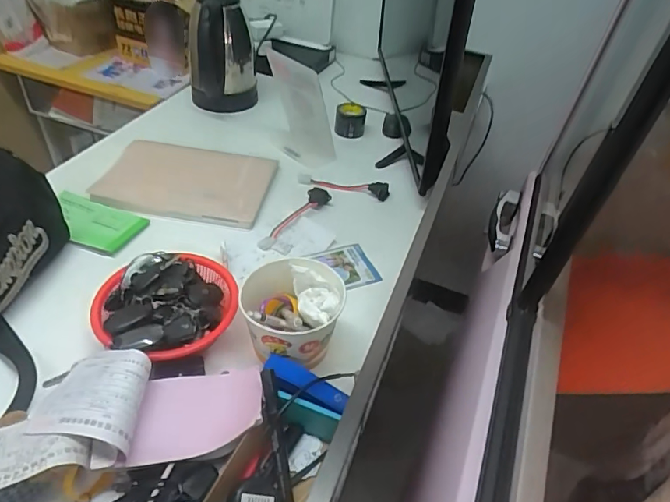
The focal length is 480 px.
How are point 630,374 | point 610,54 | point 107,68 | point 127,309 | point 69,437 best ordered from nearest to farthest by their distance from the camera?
point 69,437, point 127,309, point 610,54, point 630,374, point 107,68

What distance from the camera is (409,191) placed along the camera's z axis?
3.065ft

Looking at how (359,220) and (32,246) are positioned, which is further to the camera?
(359,220)

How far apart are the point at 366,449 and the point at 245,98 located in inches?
38.44

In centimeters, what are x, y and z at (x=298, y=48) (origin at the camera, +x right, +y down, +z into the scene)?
(-10.9, -60.9, 143.4)

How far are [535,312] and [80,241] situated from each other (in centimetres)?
67.5

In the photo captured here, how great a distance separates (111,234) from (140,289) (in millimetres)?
203

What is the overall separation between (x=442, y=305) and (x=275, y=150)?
3.601 ft

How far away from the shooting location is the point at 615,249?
1108 millimetres

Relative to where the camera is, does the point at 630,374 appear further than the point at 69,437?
Yes

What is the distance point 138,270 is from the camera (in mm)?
635

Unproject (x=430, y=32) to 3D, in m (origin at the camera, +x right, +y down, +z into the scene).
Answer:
(0.290, -0.664, 1.448)

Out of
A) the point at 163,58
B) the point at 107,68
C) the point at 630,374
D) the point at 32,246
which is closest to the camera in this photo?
the point at 32,246

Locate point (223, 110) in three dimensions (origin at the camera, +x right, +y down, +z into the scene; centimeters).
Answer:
(-26.0, -32.7, 110.9)

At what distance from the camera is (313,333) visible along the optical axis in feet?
1.784

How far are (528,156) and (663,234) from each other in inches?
23.59

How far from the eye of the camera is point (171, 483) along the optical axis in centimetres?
47.1

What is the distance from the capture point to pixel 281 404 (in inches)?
20.21

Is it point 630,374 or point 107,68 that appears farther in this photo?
point 107,68

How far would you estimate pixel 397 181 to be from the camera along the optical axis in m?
0.973

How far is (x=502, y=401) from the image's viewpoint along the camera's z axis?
53.9cm

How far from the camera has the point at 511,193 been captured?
900 mm

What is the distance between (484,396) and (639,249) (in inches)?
30.18
